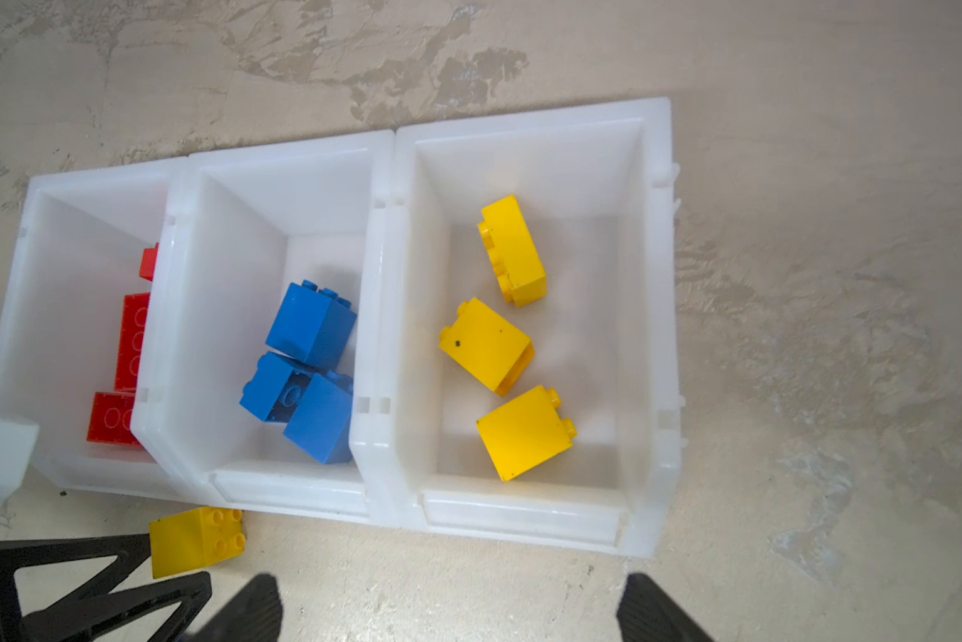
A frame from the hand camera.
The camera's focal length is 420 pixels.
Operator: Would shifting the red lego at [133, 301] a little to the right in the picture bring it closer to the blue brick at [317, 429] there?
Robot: yes
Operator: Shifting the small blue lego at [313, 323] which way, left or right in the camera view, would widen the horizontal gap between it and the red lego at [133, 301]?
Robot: right
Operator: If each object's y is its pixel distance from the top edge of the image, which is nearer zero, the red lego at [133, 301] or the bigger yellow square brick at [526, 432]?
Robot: the red lego
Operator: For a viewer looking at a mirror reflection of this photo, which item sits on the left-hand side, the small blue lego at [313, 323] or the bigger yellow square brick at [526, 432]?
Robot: the bigger yellow square brick
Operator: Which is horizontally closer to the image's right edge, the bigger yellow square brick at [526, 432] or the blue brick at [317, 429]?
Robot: the bigger yellow square brick
